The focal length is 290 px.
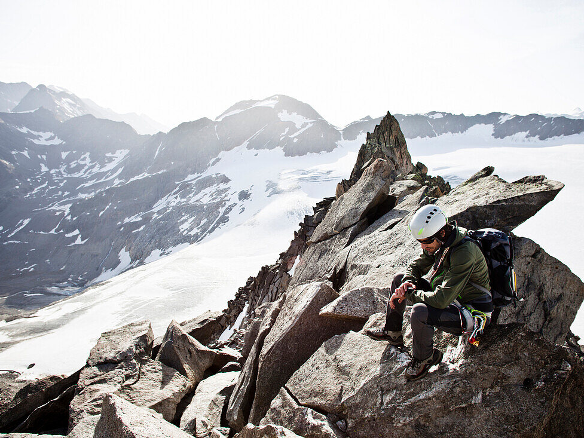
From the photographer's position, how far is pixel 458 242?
447 cm

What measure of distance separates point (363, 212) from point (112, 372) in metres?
11.4

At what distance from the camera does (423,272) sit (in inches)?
210

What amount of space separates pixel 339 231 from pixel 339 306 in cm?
733

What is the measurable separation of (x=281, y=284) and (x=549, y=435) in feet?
64.1

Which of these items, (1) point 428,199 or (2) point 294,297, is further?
(1) point 428,199

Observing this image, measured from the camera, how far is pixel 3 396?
19.2m

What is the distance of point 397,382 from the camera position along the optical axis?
463 centimetres

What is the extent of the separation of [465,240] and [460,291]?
0.79m

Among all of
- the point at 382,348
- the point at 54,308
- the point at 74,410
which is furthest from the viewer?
the point at 54,308

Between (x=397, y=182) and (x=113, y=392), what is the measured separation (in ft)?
49.7

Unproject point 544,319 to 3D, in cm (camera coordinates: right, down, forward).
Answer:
(629, 252, 719)

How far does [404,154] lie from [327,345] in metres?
29.8

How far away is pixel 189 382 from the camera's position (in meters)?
9.81

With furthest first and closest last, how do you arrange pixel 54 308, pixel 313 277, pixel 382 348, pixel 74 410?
1. pixel 54 308
2. pixel 313 277
3. pixel 74 410
4. pixel 382 348

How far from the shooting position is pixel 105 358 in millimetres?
10123

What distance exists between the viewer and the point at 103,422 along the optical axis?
222 inches

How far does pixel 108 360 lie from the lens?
32.9 ft

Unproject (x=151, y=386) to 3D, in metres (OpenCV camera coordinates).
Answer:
(-4.46, 5.33, 9.16)

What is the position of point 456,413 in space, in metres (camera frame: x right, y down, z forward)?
(2.34, 2.76, 4.10)

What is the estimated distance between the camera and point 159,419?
6.09 metres

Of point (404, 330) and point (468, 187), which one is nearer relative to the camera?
point (404, 330)

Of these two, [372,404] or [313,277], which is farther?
[313,277]
